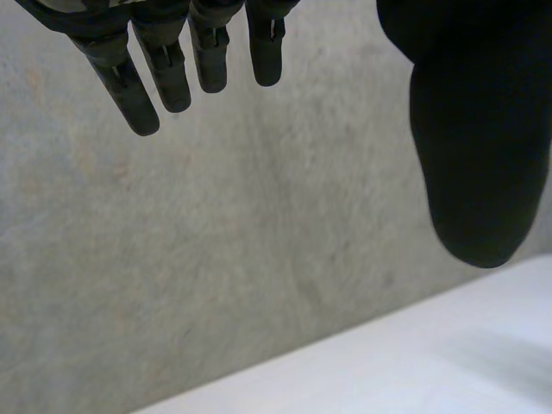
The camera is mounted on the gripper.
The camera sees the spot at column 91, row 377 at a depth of 56.2 cm.
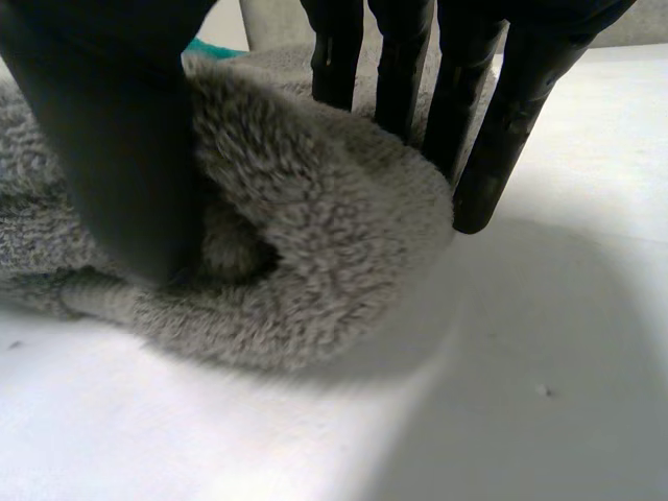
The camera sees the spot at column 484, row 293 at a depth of 11.7 cm.
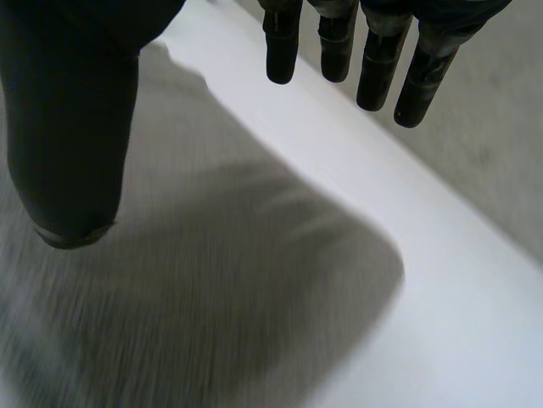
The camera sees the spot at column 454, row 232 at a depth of 45.6 cm.
